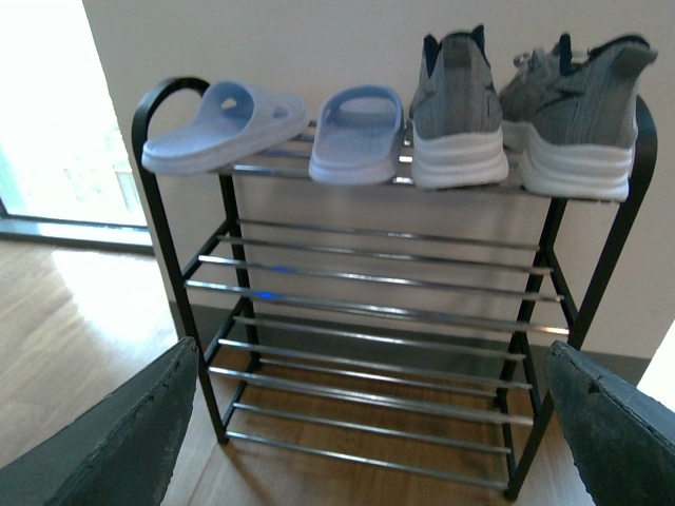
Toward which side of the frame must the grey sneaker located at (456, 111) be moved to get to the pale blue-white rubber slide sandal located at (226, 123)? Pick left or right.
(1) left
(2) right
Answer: 1
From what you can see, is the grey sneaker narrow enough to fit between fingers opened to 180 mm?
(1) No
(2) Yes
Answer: 2
